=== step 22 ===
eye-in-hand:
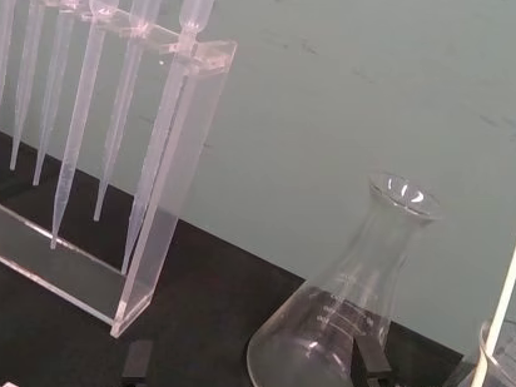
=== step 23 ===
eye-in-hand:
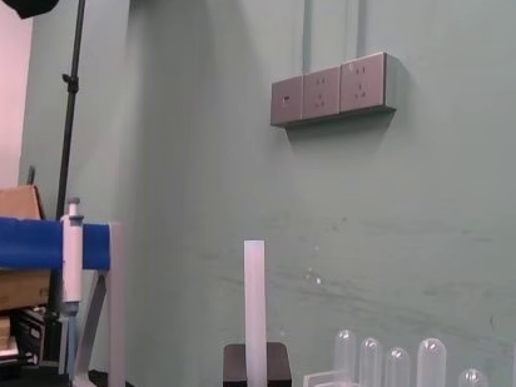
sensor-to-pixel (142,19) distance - 154.3 centimetres
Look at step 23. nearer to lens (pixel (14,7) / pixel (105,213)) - pixel (14,7)
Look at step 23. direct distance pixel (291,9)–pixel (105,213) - 94.2 centimetres
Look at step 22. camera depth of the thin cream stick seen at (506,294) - 29.6 centimetres
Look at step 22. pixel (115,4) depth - 24.9 centimetres
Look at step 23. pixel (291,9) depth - 101.9 centimetres
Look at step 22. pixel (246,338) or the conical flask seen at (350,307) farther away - pixel (246,338)
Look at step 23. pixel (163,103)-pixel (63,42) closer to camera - pixel (163,103)
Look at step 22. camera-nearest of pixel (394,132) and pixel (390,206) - pixel (390,206)
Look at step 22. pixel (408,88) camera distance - 61.2 centimetres
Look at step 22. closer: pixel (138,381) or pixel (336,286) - pixel (138,381)
